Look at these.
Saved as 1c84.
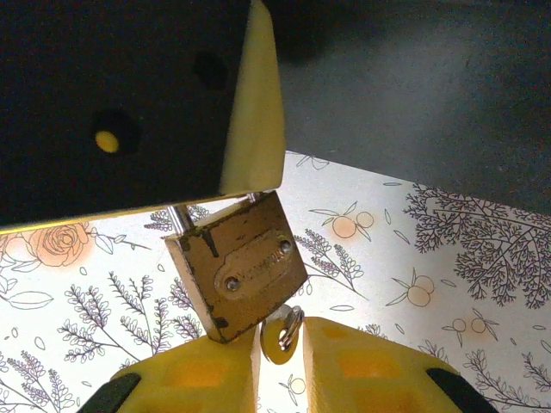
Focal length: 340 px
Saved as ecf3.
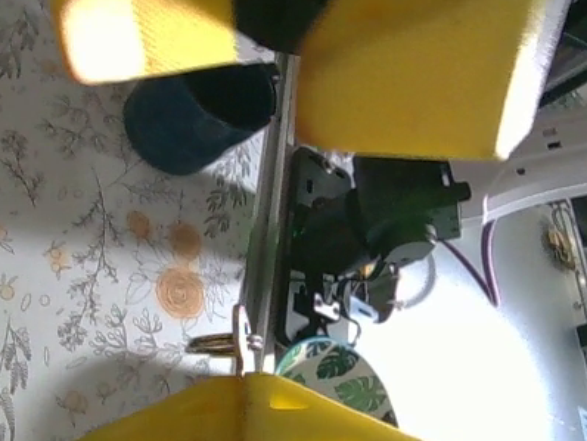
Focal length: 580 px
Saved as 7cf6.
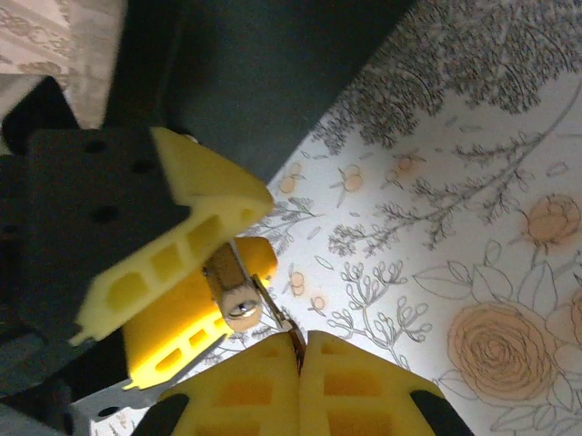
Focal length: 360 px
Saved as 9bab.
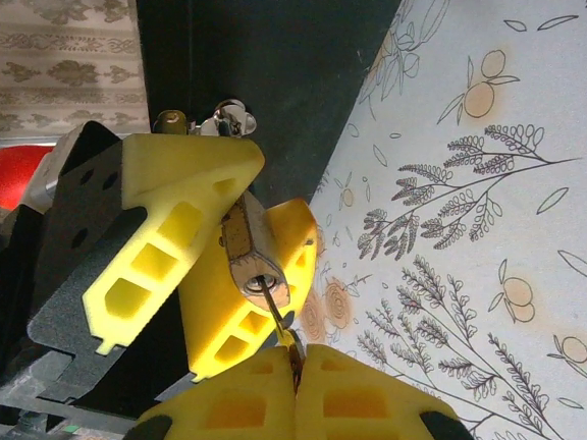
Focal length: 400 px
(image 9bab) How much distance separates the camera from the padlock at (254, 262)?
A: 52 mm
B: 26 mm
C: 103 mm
C
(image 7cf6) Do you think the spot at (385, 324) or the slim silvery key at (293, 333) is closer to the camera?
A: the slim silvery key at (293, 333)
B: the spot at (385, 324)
A
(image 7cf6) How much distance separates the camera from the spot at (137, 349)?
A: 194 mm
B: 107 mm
B
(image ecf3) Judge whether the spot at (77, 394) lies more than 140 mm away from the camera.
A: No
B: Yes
B
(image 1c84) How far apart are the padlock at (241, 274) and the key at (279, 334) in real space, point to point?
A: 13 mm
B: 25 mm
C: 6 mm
B
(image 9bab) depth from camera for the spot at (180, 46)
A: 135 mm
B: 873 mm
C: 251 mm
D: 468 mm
A
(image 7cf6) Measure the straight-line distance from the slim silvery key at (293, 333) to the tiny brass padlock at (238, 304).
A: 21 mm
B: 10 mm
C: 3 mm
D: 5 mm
A
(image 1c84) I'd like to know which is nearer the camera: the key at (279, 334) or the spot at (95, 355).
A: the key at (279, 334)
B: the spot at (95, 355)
A
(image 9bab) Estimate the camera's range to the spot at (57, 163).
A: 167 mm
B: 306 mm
A
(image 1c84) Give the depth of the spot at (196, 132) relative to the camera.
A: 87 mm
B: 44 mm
B
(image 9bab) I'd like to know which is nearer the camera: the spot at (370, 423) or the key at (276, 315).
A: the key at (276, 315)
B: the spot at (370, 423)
B
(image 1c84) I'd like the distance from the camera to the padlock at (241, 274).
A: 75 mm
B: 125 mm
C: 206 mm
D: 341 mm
A
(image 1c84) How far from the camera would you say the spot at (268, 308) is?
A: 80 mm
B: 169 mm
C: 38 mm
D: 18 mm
A
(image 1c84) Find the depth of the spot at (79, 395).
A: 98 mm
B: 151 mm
B
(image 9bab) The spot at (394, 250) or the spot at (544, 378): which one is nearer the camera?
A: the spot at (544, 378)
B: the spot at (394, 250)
A
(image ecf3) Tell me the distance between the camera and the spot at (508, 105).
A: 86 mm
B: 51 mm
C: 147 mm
A
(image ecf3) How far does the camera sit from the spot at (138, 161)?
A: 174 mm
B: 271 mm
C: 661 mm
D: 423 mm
D
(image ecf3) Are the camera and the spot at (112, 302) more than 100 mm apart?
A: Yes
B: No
A
